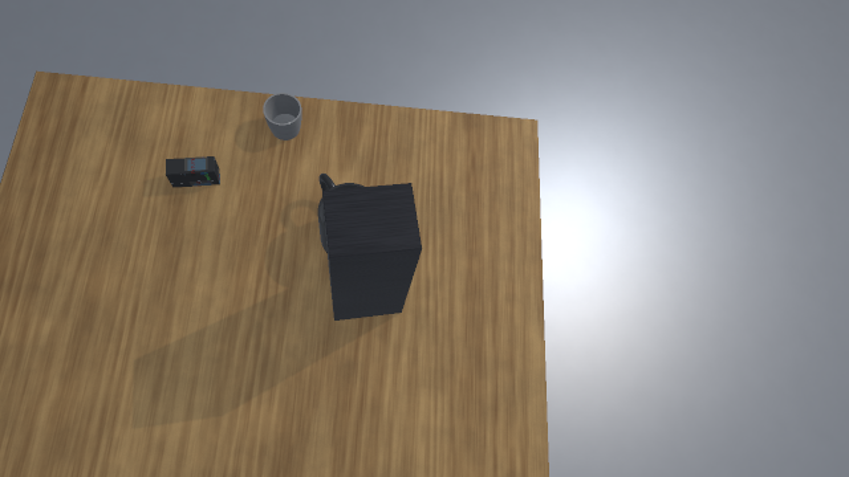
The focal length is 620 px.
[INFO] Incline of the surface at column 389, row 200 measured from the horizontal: 0°
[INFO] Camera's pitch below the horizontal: 68°
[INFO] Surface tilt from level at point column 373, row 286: 90°
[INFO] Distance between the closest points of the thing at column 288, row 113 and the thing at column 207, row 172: 85 mm
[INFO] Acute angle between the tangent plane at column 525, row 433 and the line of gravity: 90°
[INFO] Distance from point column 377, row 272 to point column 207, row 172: 318 mm
